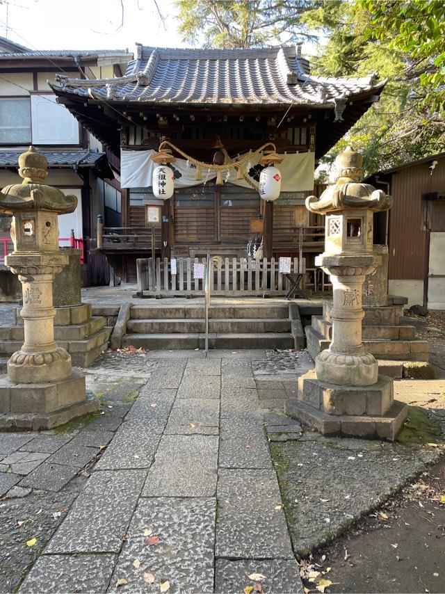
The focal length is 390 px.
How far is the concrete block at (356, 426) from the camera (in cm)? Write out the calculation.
Edges: (340, 426), (375, 428)
True span: about 34.2 cm
Apparent span = sqrt((375 - 340)^2 + (428 - 426)^2) = 35 px
Distance from the camera = focal length * true span / apparent span = 390 * 34.2 / 35 = 381.1 cm
